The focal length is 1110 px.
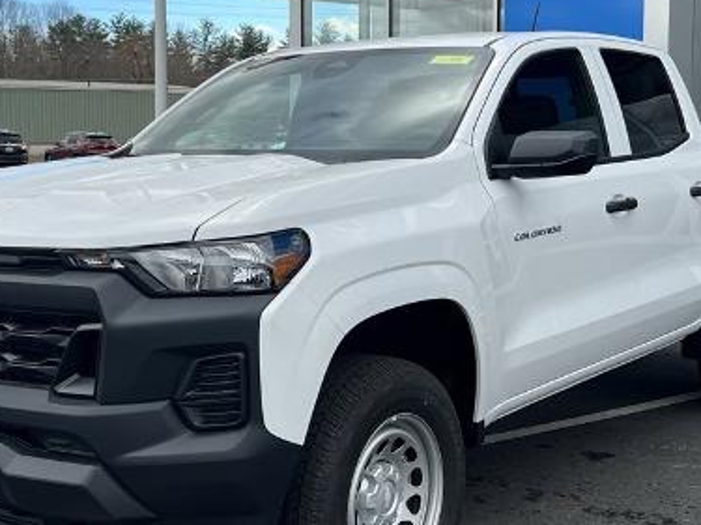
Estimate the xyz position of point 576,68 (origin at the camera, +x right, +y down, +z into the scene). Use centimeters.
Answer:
(100, -86, 491)

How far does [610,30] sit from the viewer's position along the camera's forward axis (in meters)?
11.7

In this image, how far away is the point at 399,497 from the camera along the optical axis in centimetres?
360

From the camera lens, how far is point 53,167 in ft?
14.2

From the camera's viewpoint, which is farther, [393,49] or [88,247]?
[393,49]

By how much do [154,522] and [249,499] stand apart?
259 mm

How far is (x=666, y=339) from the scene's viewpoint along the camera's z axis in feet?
17.4

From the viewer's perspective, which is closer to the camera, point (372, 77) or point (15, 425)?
point (15, 425)

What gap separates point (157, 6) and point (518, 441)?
419 inches

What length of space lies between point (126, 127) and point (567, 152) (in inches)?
2173

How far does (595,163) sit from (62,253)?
2.35 m

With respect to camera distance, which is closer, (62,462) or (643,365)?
(62,462)

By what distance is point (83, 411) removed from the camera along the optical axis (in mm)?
2948

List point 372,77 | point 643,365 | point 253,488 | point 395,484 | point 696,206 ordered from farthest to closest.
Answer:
point 643,365, point 696,206, point 372,77, point 395,484, point 253,488

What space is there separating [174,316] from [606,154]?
2.56m

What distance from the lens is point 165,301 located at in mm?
3000

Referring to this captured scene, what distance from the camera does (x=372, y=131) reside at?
420 cm

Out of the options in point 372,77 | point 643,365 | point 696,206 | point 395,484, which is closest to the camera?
point 395,484

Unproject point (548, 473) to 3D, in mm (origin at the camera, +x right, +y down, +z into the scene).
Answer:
(908, 968, 5194)

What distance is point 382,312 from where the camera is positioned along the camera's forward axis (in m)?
3.42

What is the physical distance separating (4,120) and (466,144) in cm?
5187

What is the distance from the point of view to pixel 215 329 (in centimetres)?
296

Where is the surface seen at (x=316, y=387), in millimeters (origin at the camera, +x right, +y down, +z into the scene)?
(-95, 350, 3139)
